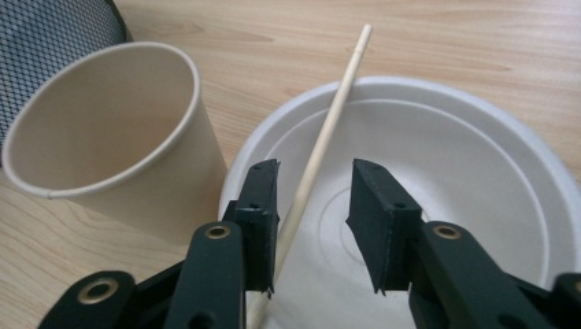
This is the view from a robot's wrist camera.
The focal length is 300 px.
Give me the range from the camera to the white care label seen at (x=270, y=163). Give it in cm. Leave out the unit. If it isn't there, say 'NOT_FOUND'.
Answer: NOT_FOUND
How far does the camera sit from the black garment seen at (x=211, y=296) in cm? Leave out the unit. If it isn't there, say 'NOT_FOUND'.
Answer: NOT_FOUND
